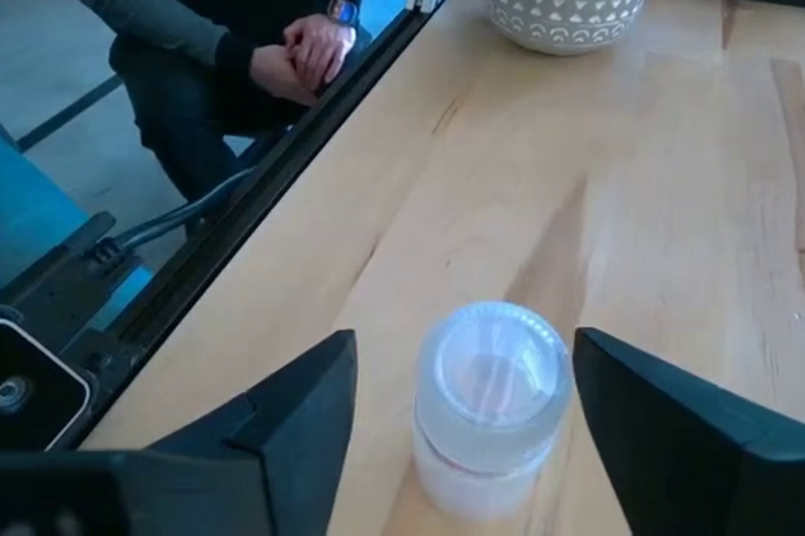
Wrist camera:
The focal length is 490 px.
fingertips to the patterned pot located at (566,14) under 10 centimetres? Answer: No.
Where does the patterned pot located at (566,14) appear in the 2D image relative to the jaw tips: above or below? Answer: Above.
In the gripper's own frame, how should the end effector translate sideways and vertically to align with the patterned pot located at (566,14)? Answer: Right by 6.3 centimetres; up by 8.9 centimetres.
